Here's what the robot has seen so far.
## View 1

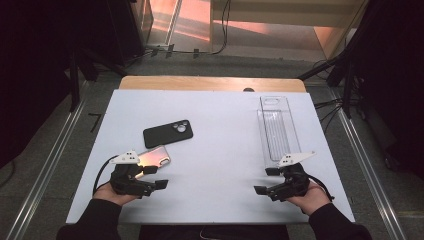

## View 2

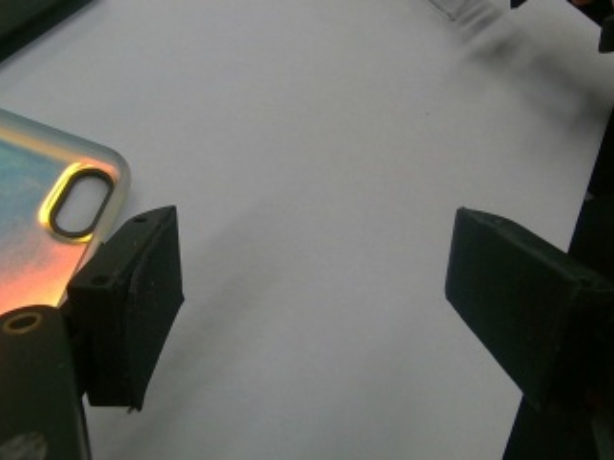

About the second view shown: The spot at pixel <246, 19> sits 24 cm from the camera.
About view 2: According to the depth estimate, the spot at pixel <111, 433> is 12 cm from the camera.
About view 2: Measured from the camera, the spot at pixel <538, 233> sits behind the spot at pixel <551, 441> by 5 cm.
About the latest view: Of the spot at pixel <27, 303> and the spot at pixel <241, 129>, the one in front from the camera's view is the spot at pixel <27, 303>.
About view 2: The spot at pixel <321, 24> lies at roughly 27 cm from the camera.
